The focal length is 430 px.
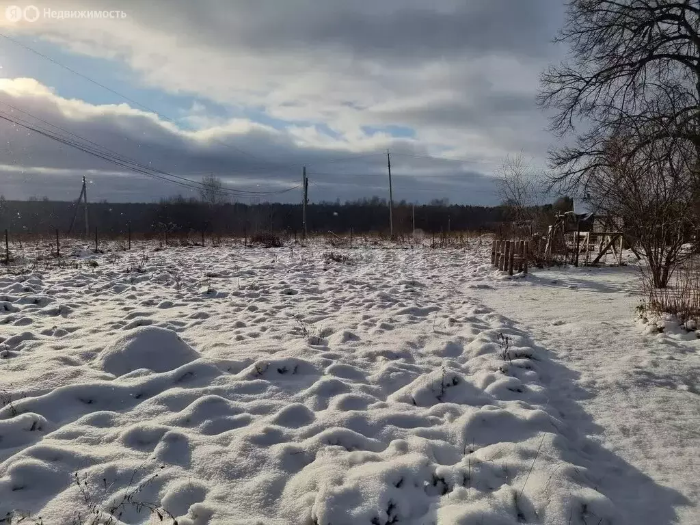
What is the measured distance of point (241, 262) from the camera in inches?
511

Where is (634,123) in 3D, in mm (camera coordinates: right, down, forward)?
(8360, -4085, 12641)

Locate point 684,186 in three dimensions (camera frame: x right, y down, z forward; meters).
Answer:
(5.88, -1.34, 7.57)

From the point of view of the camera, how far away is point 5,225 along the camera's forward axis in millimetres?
45500

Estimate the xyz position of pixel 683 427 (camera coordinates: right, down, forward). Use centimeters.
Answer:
(239, 118, 309)

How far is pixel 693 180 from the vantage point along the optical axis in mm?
7797

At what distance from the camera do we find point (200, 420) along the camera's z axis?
3053 millimetres

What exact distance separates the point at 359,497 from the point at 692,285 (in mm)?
5911

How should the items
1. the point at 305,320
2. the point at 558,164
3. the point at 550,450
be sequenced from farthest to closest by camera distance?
1. the point at 558,164
2. the point at 305,320
3. the point at 550,450

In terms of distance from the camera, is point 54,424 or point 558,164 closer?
point 54,424

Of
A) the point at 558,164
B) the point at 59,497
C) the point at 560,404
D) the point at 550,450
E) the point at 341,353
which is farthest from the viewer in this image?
the point at 558,164

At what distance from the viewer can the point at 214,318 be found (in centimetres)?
600

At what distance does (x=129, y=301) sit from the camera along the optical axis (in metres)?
7.12

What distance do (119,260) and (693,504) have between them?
14.9m

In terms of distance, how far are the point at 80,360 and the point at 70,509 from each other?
93.2 inches

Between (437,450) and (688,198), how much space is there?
25.0 ft

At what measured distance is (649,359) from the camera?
434cm

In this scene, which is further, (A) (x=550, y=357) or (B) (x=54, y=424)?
(A) (x=550, y=357)

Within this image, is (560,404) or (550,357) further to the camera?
(550,357)

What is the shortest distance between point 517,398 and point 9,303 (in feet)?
22.9

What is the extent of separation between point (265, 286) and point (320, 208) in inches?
2724

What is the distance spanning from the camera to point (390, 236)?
26.4 meters

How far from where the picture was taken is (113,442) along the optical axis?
2729mm
